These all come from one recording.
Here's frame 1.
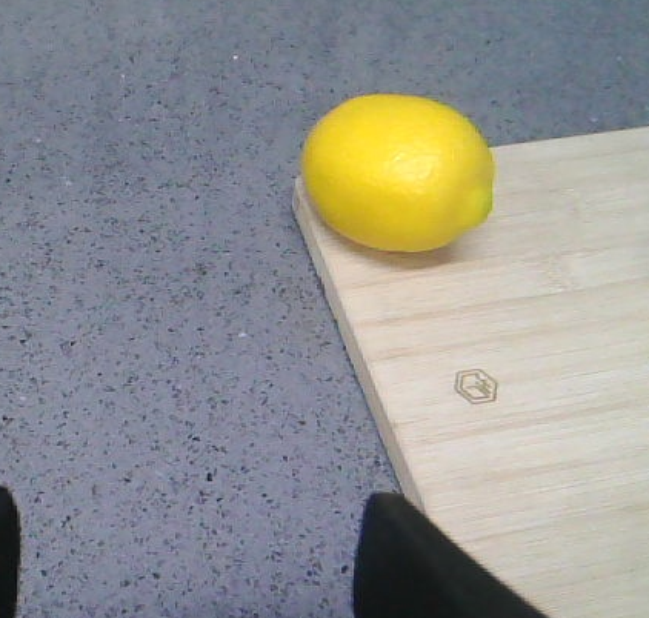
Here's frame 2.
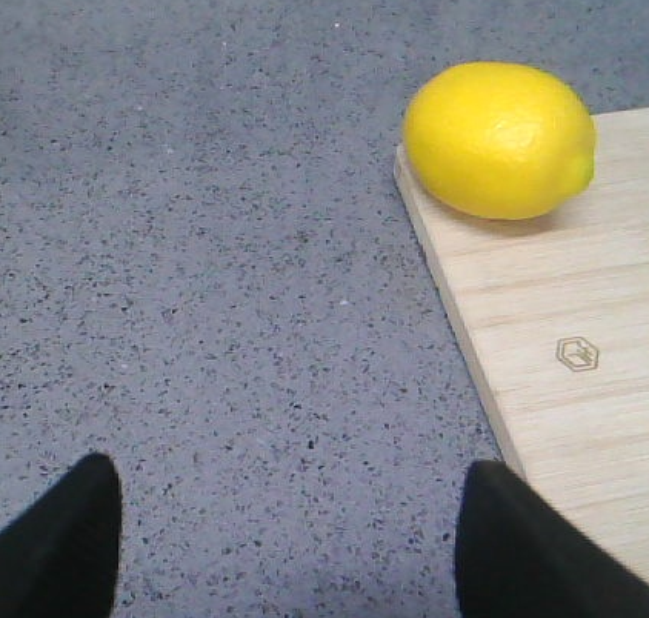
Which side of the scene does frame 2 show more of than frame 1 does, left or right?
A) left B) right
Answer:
A)
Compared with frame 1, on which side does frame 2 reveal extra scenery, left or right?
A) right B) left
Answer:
B)
